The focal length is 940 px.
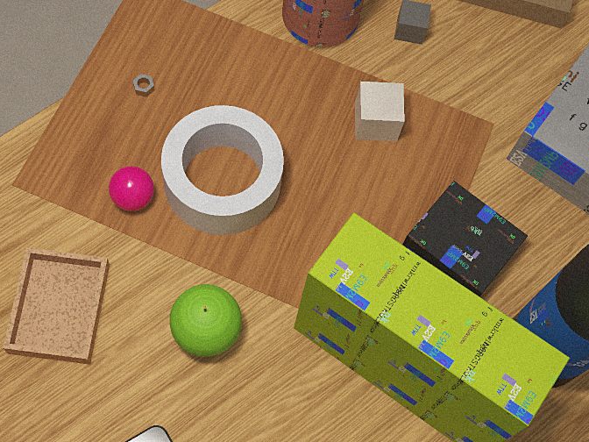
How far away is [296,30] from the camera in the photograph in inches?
38.42

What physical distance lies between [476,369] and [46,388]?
1.250 feet

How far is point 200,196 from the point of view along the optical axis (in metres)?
0.866

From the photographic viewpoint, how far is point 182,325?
81.5cm

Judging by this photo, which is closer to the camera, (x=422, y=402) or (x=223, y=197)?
(x=422, y=402)

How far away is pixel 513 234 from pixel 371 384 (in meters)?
0.196

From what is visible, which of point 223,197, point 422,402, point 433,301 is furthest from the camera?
point 223,197

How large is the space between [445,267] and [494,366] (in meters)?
0.184

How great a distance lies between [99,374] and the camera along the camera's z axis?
0.846 meters

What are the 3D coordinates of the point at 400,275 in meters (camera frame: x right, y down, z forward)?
(0.082, 0.042, 0.734)

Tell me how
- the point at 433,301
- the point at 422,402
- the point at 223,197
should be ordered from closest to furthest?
the point at 433,301 → the point at 422,402 → the point at 223,197

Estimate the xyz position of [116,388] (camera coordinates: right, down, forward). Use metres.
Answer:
(-0.160, 0.150, 0.842)

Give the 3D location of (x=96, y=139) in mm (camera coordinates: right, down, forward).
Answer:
(-196, -82, 934)

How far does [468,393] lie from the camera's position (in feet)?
2.366

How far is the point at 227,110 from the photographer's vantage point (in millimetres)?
902

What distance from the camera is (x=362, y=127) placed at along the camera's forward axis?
931 millimetres

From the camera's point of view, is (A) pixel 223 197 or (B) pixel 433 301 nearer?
(B) pixel 433 301

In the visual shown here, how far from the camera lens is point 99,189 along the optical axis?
2.996ft

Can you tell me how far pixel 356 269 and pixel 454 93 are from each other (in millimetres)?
325

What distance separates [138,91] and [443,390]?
1.411ft

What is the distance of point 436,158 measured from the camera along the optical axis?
37.51 inches

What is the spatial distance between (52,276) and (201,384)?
0.173 metres
